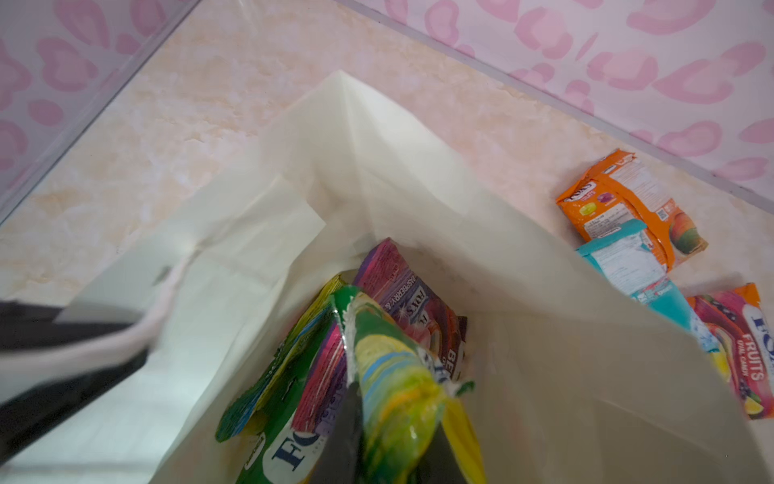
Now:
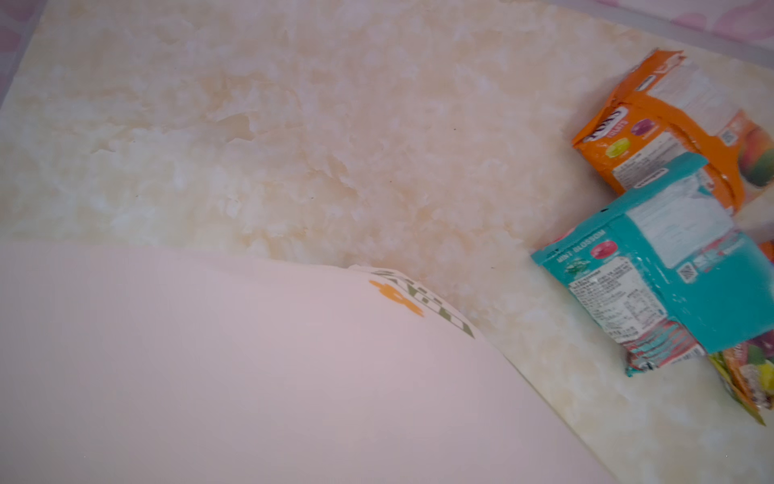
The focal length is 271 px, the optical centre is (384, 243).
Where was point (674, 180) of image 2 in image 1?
[624, 236]
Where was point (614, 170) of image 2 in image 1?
[585, 224]
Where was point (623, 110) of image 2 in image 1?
[593, 184]
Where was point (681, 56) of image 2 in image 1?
[633, 156]
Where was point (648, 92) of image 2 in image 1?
[610, 175]
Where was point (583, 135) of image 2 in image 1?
[564, 196]
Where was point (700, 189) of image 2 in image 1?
[643, 246]
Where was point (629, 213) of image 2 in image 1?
[593, 254]
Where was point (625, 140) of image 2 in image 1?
[593, 205]
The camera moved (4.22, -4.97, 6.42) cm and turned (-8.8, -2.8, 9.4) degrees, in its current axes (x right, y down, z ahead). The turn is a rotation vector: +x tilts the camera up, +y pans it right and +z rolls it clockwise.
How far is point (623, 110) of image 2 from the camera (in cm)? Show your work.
Match in image 1: (593, 184)
Lens distortion: small, but non-square pixels can throw off triangulation
Depth: about 24.4 cm
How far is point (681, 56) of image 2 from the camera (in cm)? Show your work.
Match in image 1: (633, 156)
Lens distortion: small, but non-square pixels can throw off triangulation
Depth: about 24.9 cm
